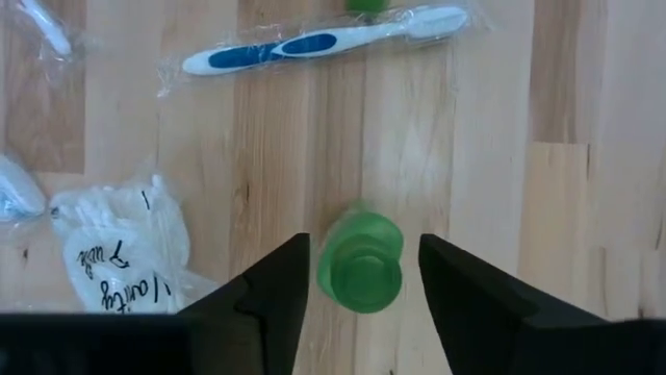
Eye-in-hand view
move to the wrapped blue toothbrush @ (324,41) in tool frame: left 0.016 m, up 0.067 m, forward 0.108 m
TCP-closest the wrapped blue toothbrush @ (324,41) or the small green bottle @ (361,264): small green bottle
